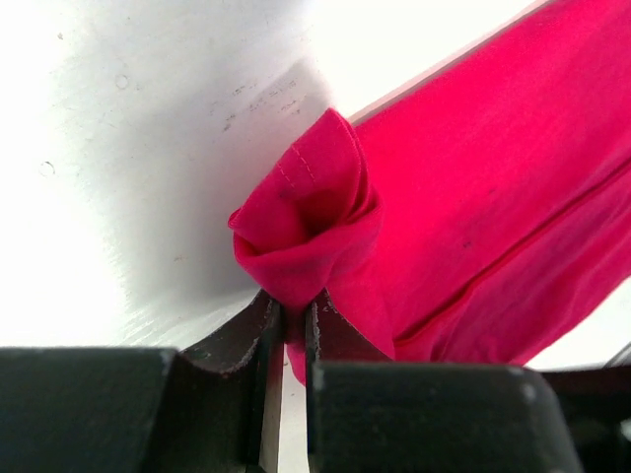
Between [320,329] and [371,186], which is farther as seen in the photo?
[371,186]

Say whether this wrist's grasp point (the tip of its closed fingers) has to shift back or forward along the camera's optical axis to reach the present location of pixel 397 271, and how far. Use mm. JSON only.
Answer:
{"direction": "forward", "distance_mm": 28}

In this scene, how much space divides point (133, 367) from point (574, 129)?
0.707 feet

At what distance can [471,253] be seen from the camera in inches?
7.69

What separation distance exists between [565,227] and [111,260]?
0.745 feet

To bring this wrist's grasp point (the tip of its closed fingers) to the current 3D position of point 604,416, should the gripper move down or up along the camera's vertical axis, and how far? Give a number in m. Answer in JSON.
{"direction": "down", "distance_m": 0.063}

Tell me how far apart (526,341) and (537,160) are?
0.130 meters

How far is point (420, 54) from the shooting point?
0.135 metres

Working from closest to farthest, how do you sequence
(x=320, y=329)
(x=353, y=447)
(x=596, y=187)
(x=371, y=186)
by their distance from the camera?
(x=353, y=447), (x=320, y=329), (x=371, y=186), (x=596, y=187)

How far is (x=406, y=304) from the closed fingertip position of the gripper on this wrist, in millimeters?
68

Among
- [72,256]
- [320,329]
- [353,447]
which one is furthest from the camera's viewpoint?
[72,256]

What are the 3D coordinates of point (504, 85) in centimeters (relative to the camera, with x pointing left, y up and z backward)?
(-7.6, 6.2, -15.4)

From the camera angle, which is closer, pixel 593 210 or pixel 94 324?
pixel 94 324

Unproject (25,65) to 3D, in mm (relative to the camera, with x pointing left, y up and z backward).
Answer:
(69, 41, -91)

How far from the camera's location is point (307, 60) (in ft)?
0.390

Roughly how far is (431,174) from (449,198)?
0.018m

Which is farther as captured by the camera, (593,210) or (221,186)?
(593,210)

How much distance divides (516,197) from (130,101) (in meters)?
0.174

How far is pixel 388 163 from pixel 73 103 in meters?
0.103

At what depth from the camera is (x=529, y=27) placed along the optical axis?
14.7 cm

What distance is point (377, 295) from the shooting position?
176 millimetres

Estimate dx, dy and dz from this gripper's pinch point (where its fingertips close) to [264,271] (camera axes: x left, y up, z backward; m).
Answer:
(0.010, 0.007, 0.026)

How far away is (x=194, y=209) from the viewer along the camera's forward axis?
125mm

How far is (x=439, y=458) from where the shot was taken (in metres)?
0.029

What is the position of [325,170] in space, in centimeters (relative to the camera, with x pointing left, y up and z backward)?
(-0.4, 2.3, -12.9)

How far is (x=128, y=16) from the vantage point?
0.311 feet

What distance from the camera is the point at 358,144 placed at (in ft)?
0.436
